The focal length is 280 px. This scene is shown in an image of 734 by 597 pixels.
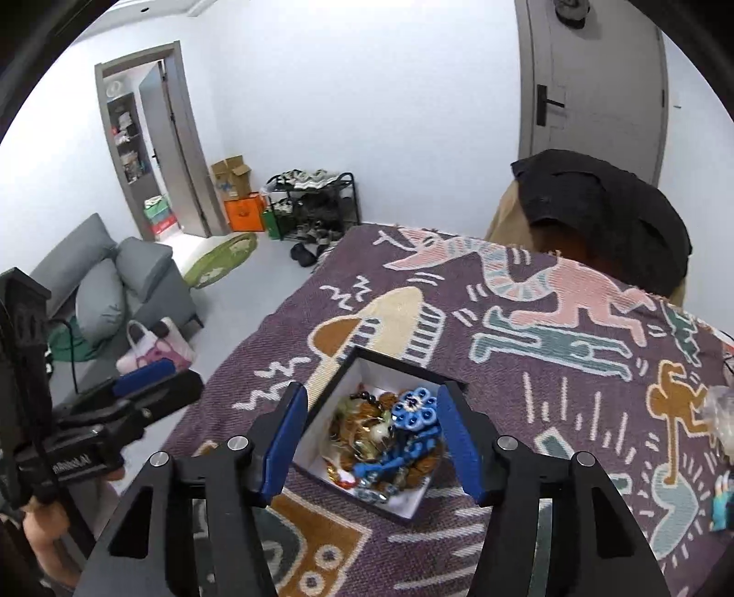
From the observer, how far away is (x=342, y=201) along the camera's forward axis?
1.74 metres

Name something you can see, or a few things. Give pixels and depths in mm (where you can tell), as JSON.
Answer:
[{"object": "black jacket", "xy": [606, 207]}, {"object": "dark bead bracelet", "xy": [365, 397]}, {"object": "clear bag", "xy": [723, 413]}, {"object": "grey sofa", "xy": [115, 280]}, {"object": "purple patterned cloth", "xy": [528, 377], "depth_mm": 264}, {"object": "black jewelry box", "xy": [337, 393], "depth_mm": 236}]

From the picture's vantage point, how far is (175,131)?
5.402 ft

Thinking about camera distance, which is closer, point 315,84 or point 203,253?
point 315,84

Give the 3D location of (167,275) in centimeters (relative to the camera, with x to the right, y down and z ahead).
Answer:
(-102.8, -20.4, 114.3)

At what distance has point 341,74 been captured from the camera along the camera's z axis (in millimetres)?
1233

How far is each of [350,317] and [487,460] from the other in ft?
0.96

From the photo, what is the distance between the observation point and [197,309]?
5.262 ft

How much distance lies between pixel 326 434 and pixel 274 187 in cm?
191.2

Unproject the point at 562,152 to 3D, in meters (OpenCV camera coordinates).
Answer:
(0.445, -0.382, 0.463)

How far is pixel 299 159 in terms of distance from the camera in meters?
1.79

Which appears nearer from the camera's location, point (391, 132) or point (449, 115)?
point (449, 115)

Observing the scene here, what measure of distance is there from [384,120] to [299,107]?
62.8 cm

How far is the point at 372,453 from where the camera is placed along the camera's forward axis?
198 millimetres

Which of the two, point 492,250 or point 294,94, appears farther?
point 294,94

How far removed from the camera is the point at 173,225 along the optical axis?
274.4 cm

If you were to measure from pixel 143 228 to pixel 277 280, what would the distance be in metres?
2.28

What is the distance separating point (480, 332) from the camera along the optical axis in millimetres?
316
